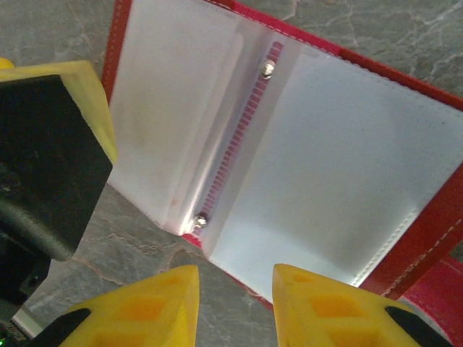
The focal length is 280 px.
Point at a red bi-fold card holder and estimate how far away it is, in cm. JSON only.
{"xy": [315, 157], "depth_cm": 10.3}
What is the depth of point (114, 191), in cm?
16.9
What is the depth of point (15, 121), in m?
0.07
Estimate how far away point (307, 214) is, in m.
0.11
